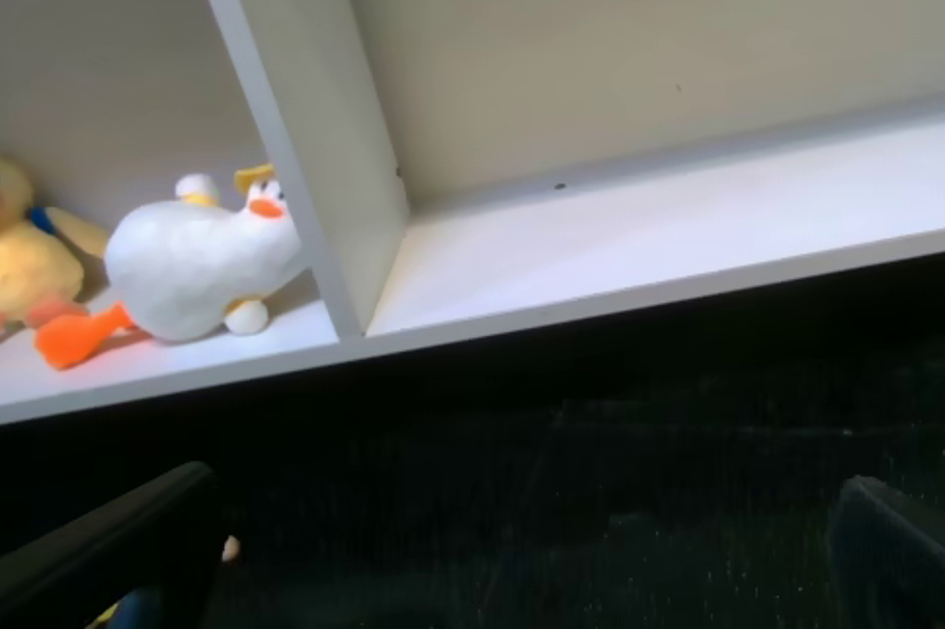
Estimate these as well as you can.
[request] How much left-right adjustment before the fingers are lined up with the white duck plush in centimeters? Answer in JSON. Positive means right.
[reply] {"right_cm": -17.4}
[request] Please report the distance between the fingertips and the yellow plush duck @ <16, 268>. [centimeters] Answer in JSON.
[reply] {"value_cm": 44.7}
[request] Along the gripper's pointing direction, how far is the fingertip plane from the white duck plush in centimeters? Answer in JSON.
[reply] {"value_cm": 22.3}
